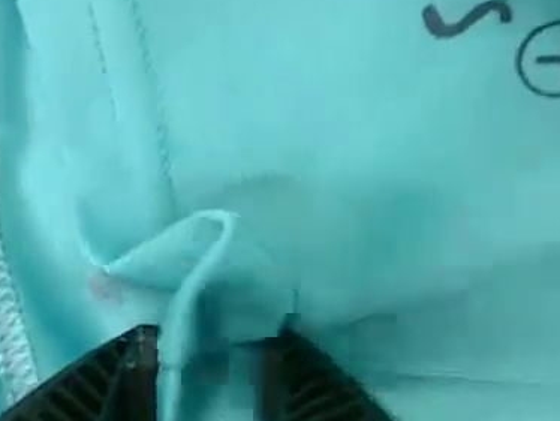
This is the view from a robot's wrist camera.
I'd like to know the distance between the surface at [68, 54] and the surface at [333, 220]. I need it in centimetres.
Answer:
~5 cm
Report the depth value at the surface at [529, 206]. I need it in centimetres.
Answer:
~12 cm
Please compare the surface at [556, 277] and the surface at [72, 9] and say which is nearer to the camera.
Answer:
the surface at [72, 9]
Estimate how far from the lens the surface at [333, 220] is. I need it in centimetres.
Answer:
~12 cm
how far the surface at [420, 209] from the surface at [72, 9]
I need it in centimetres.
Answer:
~6 cm
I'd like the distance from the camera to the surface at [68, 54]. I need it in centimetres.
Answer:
~10 cm
